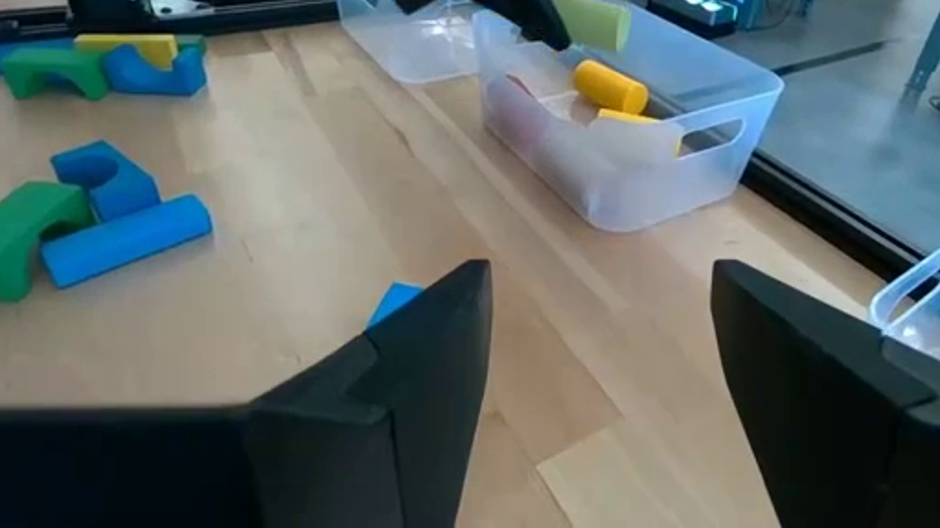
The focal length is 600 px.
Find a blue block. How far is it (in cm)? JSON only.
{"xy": [94, 251], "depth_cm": 30.8}
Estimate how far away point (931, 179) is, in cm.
221.2
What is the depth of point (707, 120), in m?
0.35
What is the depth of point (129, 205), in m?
0.33
